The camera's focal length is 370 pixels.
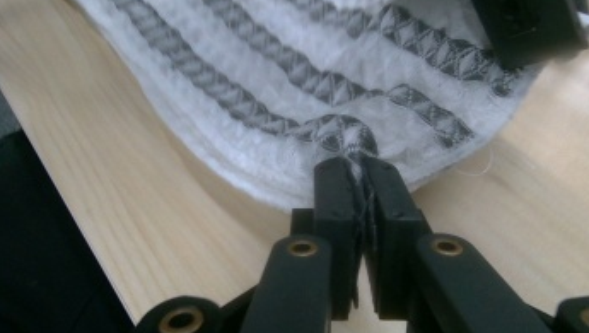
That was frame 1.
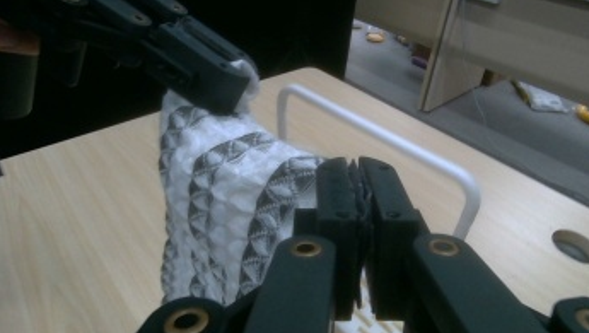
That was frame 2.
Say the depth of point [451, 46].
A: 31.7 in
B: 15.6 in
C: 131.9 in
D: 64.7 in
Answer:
D
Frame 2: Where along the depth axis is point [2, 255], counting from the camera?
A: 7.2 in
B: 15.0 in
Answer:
B
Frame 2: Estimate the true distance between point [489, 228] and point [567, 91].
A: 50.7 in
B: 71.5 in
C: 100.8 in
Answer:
A
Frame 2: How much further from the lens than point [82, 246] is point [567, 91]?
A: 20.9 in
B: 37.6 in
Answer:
B
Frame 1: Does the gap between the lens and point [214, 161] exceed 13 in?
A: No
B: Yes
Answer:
A
